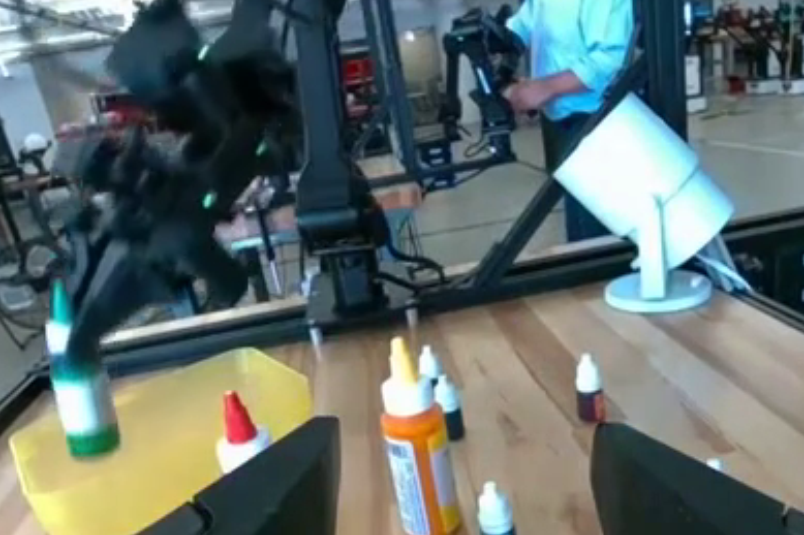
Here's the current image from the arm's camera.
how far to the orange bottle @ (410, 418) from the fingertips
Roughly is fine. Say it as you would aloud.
twenty-six centimetres
